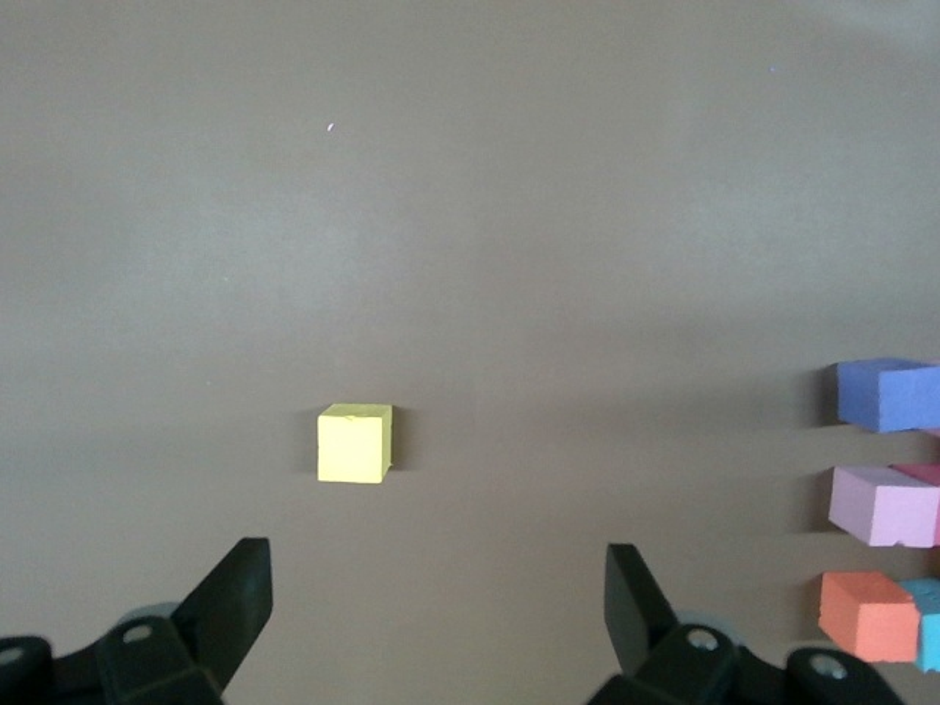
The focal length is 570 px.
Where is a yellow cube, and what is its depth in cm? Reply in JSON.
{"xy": [354, 454], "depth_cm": 52.6}
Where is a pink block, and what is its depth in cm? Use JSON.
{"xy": [886, 507], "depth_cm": 52.8}
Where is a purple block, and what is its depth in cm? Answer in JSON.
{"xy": [886, 392], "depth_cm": 51.4}
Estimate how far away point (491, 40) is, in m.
0.533
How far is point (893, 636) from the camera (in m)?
0.547
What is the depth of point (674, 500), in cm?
59.0
